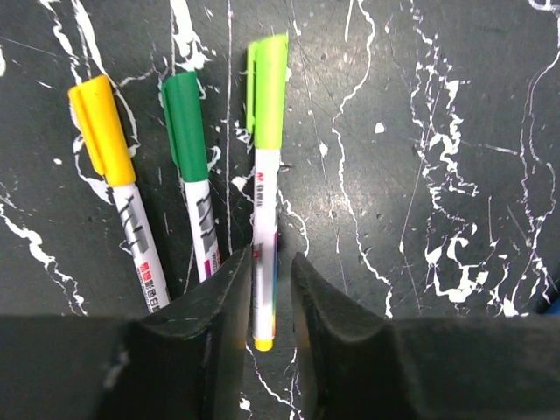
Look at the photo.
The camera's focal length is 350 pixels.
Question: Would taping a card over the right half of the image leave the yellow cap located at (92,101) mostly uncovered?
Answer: yes

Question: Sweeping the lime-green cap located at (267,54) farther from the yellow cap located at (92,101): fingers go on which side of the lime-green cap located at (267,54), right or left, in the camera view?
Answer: left

